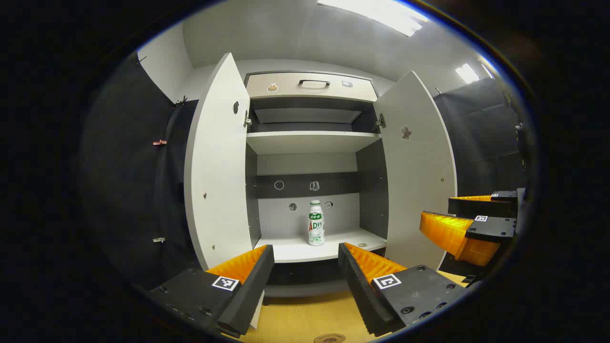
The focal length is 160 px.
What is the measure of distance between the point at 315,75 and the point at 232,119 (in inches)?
16.52

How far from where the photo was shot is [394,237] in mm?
406

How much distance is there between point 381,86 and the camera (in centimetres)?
170.8

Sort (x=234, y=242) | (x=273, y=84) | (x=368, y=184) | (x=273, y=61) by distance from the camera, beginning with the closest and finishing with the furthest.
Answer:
1. (x=234, y=242)
2. (x=273, y=84)
3. (x=368, y=184)
4. (x=273, y=61)

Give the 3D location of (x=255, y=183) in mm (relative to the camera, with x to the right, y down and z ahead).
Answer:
(-210, 52, 634)

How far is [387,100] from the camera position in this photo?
418 millimetres

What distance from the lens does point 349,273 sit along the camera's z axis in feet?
0.314

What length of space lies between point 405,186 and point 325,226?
44.6 cm

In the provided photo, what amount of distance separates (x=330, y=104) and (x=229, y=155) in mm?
453

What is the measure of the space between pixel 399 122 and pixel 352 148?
295 mm

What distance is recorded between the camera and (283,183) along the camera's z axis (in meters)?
0.693

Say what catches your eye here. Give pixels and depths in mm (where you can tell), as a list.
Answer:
- bottle (316,222): 543 mm
- cabinet (310,143): 576 mm
- wooden table (305,319)
- coaster (330,337)

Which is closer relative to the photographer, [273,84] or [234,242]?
[234,242]

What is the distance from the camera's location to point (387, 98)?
0.416 meters

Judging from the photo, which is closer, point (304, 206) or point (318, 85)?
point (318, 85)

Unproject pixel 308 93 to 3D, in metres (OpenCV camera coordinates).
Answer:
(0.016, -0.333, 0.493)

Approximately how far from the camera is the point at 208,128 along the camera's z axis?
0.213m

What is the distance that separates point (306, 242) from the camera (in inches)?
22.37
